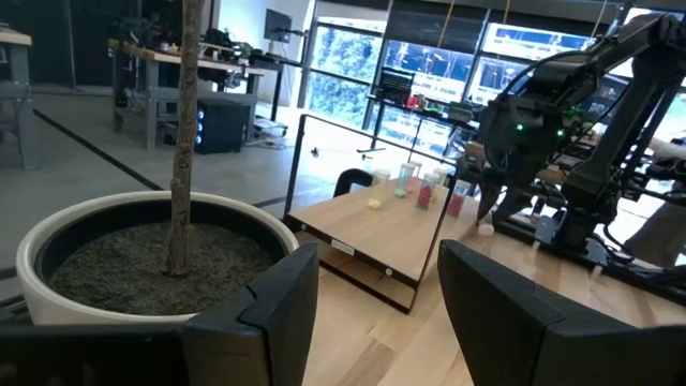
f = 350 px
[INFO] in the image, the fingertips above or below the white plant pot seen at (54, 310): Above
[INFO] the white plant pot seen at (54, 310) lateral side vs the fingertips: Left
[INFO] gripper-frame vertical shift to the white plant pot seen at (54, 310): Down: 3.1cm
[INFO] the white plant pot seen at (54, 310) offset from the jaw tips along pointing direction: 1.2cm
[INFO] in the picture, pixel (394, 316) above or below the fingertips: Below
